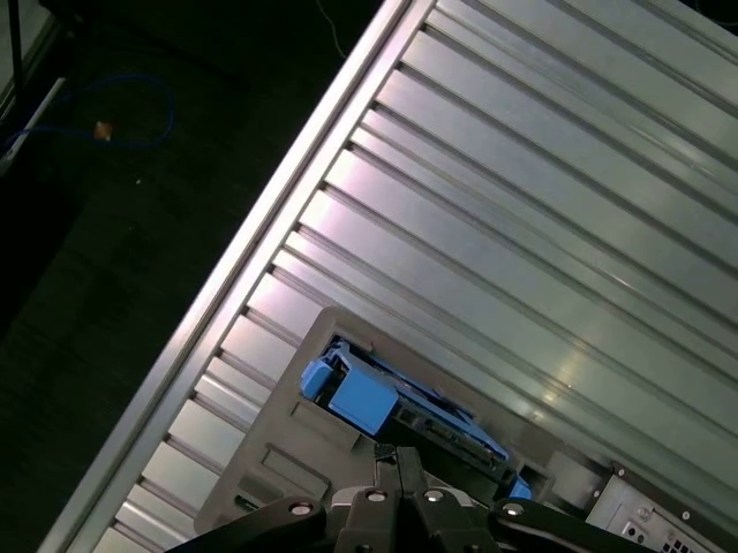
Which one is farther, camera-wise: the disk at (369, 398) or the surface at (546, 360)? The surface at (546, 360), I'd say.
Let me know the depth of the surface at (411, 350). The depth is 369 mm.
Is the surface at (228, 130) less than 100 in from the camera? yes
